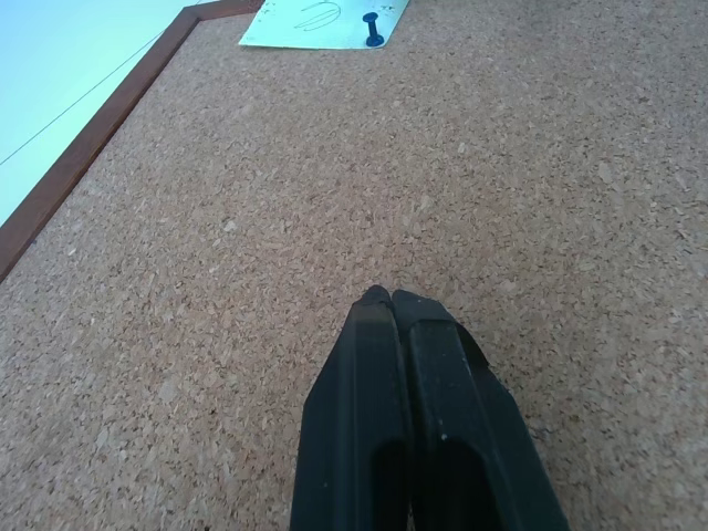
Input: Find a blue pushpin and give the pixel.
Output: (374, 28)
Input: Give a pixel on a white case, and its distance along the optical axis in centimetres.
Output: I can't see the white case here.
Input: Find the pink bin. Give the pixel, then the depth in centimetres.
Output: I don't see a pink bin.
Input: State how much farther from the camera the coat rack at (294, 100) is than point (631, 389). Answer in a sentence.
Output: No coat rack in view, so I can't say.
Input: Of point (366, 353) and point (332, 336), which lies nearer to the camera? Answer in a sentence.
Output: The nearer to the camera, of point (366, 353) and point (332, 336), is point (366, 353).
